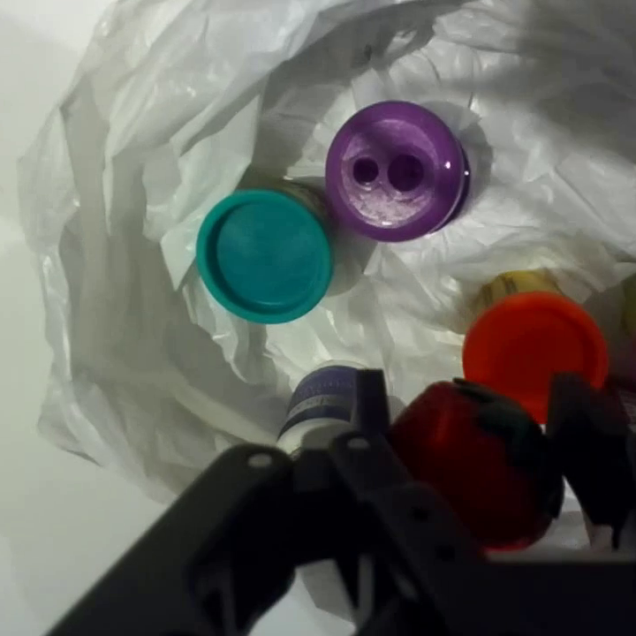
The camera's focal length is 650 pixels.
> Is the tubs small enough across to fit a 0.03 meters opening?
nope
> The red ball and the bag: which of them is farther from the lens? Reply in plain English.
I think the bag.
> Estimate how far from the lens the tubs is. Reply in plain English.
Approximately 0.238 meters.
